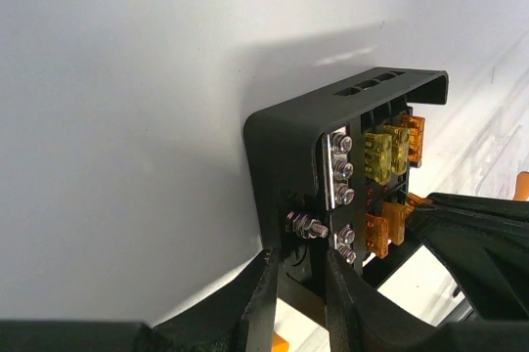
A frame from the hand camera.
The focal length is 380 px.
[INFO] forward reach from the gripper tips to the fuse at (377, 144): 2.3 centimetres
[INFO] the fuse at (377, 144) left or right of hand: right
